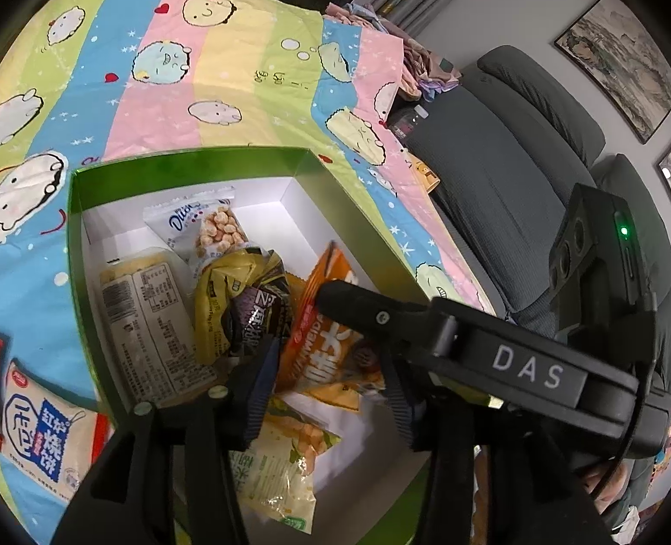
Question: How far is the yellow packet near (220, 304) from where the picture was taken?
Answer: 133 millimetres

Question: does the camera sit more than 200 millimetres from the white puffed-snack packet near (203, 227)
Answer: no

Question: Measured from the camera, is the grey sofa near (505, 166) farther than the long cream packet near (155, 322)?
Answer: yes

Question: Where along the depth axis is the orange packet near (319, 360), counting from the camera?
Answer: 119 millimetres

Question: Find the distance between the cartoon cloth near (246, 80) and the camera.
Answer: 368 millimetres

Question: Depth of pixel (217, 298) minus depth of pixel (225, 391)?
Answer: 60 millimetres

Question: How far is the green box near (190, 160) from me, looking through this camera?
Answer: 153 millimetres

